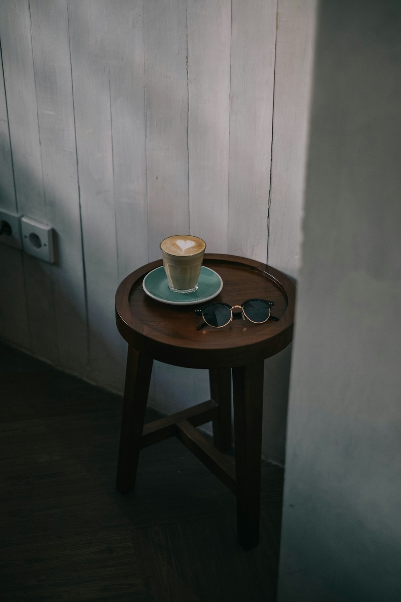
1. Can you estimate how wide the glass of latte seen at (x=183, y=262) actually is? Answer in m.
0.071 m
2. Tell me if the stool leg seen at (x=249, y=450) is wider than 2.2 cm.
yep
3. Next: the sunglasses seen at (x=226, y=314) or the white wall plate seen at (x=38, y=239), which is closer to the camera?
the sunglasses
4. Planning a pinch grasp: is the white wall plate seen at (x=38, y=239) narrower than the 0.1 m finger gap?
yep
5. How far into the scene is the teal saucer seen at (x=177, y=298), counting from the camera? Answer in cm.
144.3 cm
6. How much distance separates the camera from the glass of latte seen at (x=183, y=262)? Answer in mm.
1415 mm
